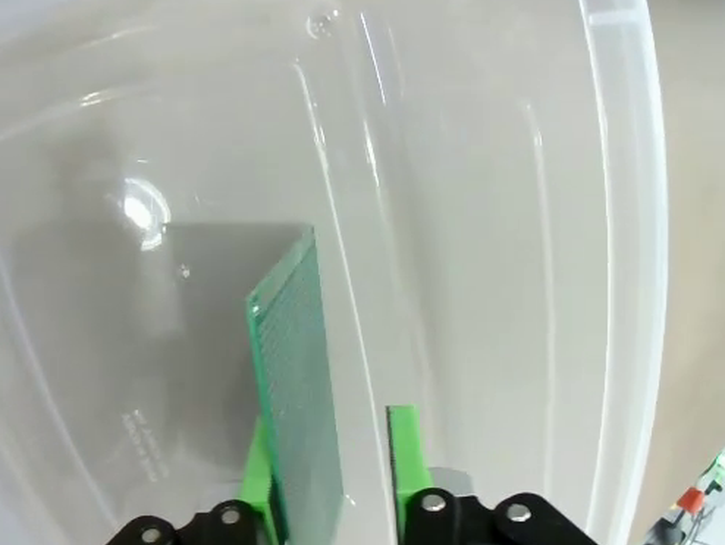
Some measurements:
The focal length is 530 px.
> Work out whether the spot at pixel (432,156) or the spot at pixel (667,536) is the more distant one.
the spot at pixel (667,536)
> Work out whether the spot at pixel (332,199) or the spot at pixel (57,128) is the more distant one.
the spot at pixel (332,199)
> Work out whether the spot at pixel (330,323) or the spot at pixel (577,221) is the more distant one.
the spot at pixel (577,221)
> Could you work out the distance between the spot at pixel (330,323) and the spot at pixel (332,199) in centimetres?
4.8 cm
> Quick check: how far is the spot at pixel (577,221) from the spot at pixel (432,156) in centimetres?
10.3 cm
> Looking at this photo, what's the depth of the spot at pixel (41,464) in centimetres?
15.8 cm
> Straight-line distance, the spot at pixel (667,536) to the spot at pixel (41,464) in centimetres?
100.6 cm
